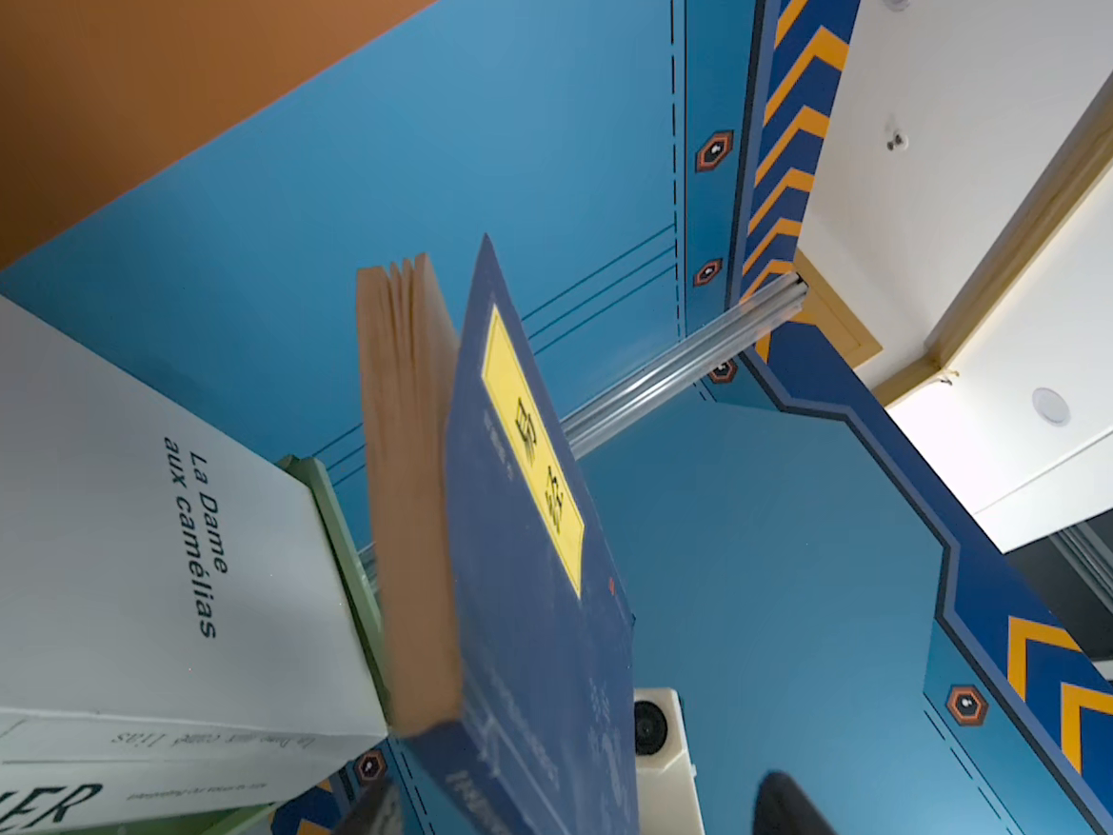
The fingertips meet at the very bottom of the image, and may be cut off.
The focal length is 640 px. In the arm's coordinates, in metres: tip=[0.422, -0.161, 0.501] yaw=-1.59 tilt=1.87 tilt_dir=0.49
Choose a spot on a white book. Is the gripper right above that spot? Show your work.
White book: at (11, 569)
Where the gripper would land: below the image
Error right in the image ~ -0.120 m
Error up in the image ~ 0.108 m
Image right, in the arm's axes = (cos(yaw), sin(yaw)) = (cos(-1.59), sin(-1.59)) = (-0.019, -1.000)
Image up, in the arm's axes = (-sin(yaw), cos(yaw)) = (1.000, -0.019)
Move = error right * image right + error up * image up = -0.120 * (-0.019, -1.000) + 0.108 * (1.000, -0.019) = (0.110, 0.118) m
Goal = tip + move = (0.422, -0.161) + (0.110, 0.118) = (0.532, -0.043) m
Distance to move = sqrt(0.110**2 + 0.118**2) = 0.161 m
Lined up (within 0.02 m)? 0.161 >= 0.02, so no
